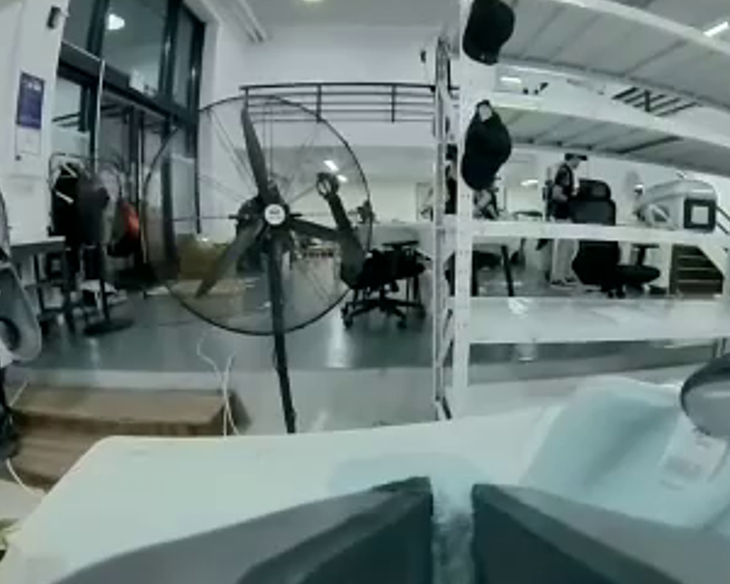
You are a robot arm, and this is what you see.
Operator: quick check: pixel (728, 332) or pixel (366, 465) closer to cam?
Robot: Between pixel (366, 465) and pixel (728, 332), the nearer to the camera turns out to be pixel (366, 465).
Operator: Find the distance between pixel (560, 125) and the camera.
Robot: The depth of pixel (560, 125) is 122 centimetres.
Operator: What is the range offset of pixel (351, 88) behind pixel (203, 256)?
Robot: Taking pixel (203, 256) as the reference, pixel (351, 88) is farther away by 552 centimetres.
Operator: How far off is pixel (249, 431) from whoever took this picture?
Robot: The scene depth at pixel (249, 431) is 190 centimetres.
